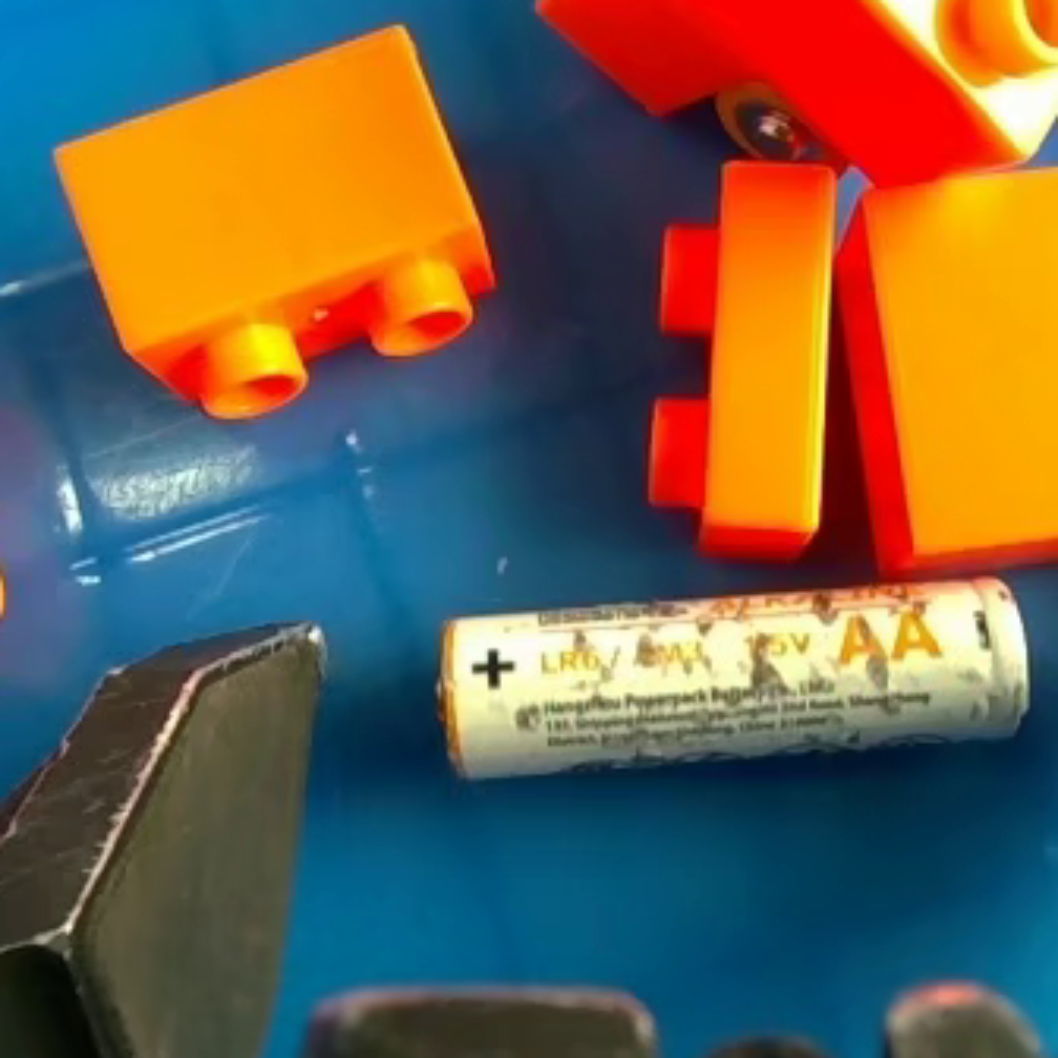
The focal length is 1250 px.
Tip to tip, the AA battery measures about 5 cm.
